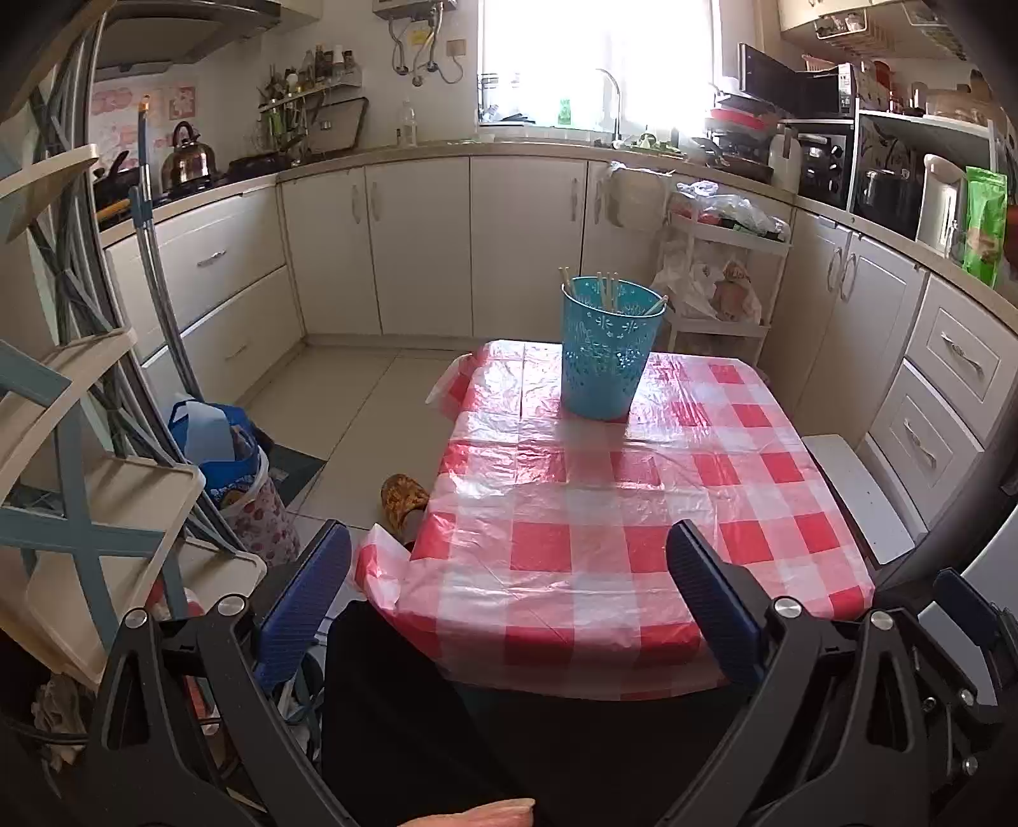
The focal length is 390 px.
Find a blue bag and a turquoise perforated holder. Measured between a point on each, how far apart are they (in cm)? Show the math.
Blue bag: at (217, 445), depth ≈ 58.8 cm
Turquoise perforated holder: at (605, 350), depth ≈ 43.4 cm
Offset across the image ≈ 66.7 cm
Depth offset = 58.8 − 43.4 = 15.4 cm
Distance = √(offset across the image² + depth offset²) = √(66.7² + 15.4²) = 68.5 cm
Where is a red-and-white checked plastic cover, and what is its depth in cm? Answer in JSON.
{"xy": [611, 522], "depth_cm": 37.3}
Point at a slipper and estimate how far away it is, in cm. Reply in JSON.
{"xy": [403, 500], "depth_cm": 82.7}
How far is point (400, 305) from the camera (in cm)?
138.8
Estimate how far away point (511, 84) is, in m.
1.28
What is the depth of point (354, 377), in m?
1.36
